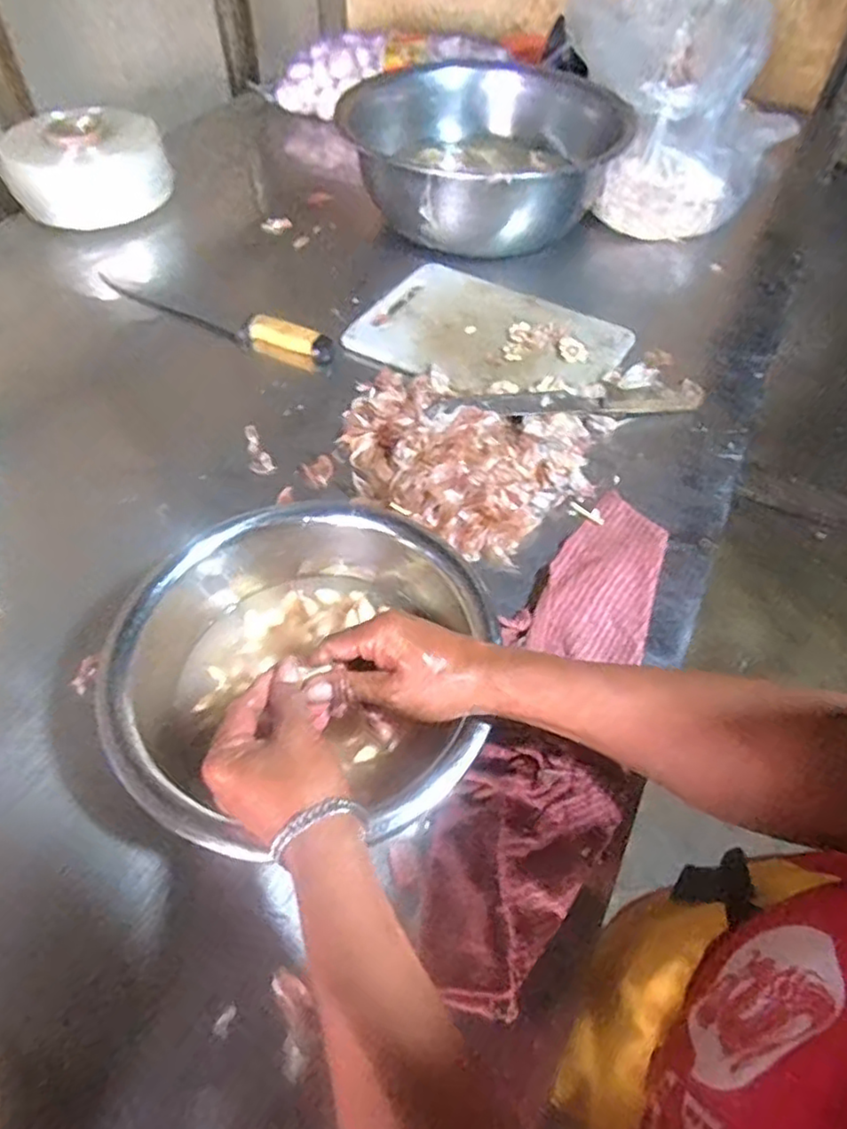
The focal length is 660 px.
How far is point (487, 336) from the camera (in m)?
0.889
